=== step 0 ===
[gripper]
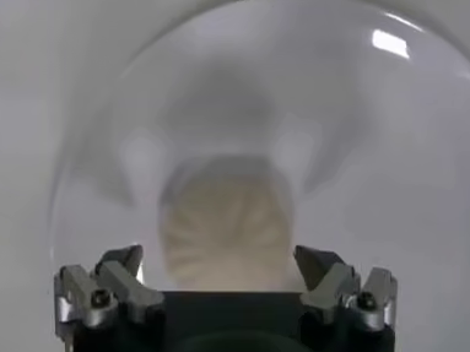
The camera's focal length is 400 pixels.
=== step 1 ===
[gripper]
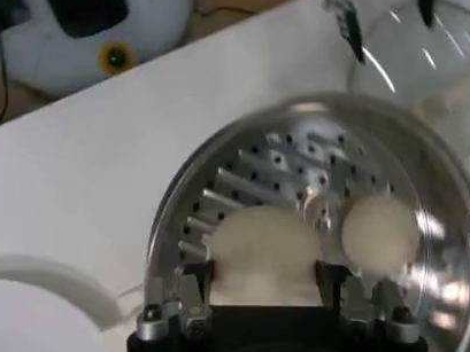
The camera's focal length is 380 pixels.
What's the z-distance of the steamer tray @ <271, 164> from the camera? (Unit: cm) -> 35.8 cm.
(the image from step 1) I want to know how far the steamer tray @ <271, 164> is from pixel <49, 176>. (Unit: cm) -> 27.3 cm.
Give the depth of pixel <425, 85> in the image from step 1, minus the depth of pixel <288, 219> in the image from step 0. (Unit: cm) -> 27.4 cm.
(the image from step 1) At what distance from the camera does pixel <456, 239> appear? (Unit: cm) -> 34.6 cm.
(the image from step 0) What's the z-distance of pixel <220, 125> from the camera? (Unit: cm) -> 25.8 cm.
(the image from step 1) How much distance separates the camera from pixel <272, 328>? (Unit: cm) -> 15.0 cm.
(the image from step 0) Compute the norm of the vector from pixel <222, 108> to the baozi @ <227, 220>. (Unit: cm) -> 7.3 cm.
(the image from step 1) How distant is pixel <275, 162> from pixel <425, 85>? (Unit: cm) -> 33.0 cm.
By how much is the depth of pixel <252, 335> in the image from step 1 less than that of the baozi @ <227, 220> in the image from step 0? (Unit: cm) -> 12.1 cm.
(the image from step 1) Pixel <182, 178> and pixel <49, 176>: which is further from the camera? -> Pixel <49, 176>.
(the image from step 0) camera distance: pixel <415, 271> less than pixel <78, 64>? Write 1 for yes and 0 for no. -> 0
